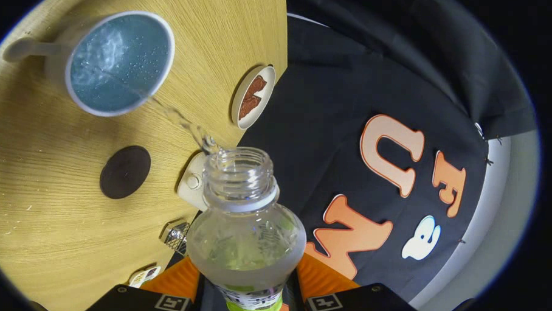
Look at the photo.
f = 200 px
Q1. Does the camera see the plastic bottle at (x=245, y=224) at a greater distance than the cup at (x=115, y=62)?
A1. No

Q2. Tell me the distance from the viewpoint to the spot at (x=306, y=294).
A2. Roughly 7.6 cm

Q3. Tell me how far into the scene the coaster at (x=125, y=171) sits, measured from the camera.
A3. Roughly 24.3 cm

